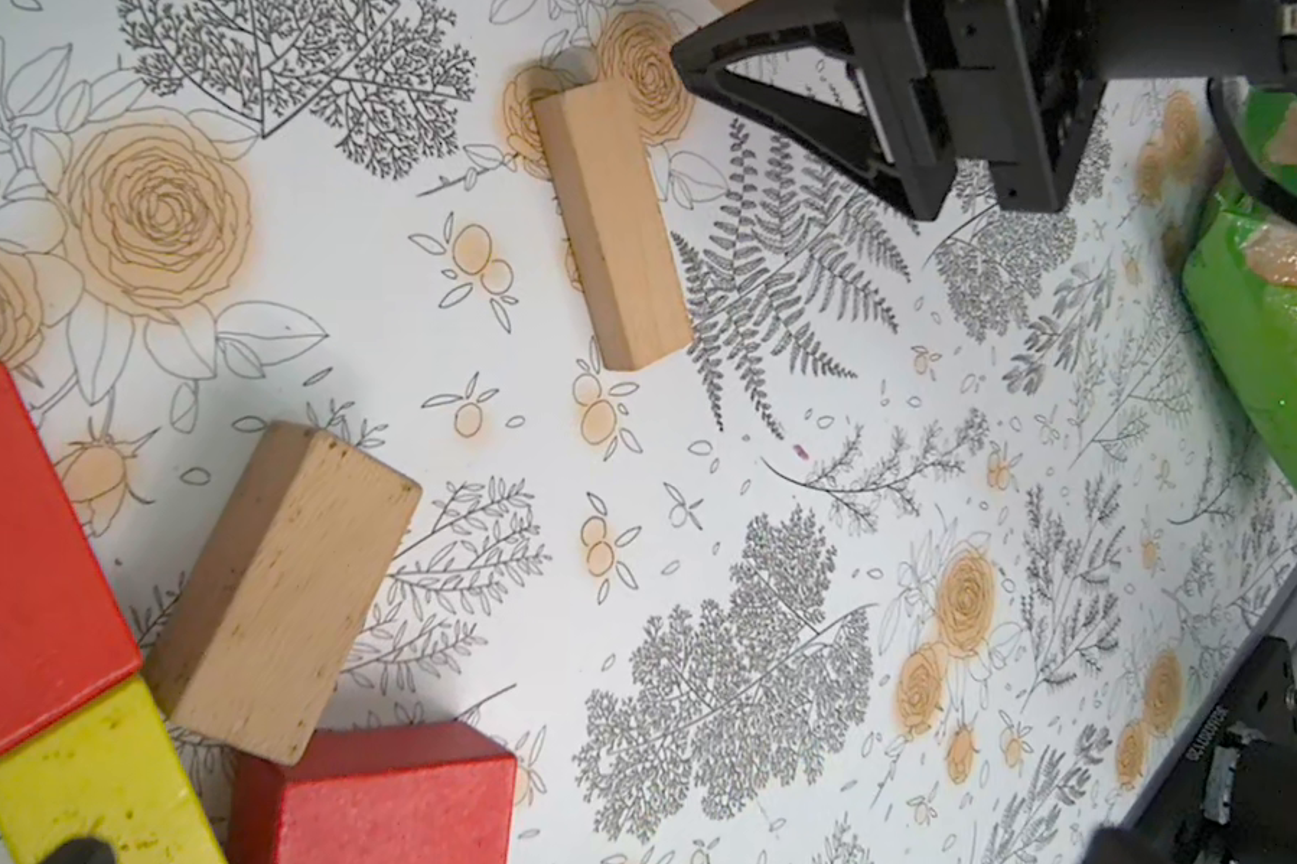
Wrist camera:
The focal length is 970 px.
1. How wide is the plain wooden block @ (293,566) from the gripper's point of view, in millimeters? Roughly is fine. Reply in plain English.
Side to side, the width of the plain wooden block @ (293,566) is about 36 millimeters.
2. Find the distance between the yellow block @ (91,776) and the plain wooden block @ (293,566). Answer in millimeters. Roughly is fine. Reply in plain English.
From the yellow block @ (91,776) to the plain wooden block @ (293,566) it is 49 millimeters.
